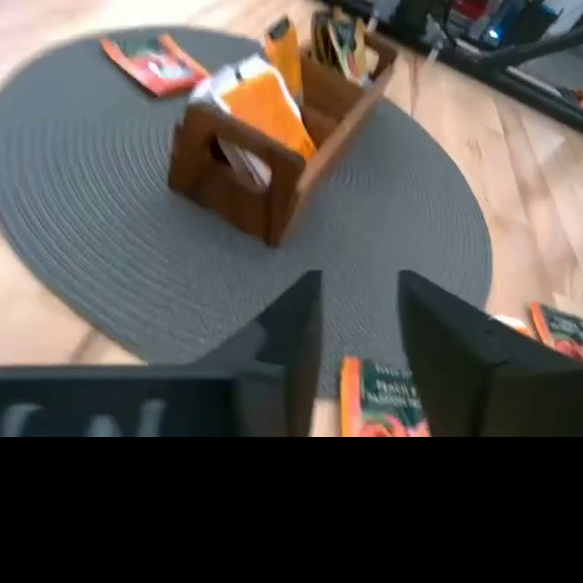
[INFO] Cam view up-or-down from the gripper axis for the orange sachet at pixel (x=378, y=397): down
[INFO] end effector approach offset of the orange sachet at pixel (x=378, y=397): 6 cm
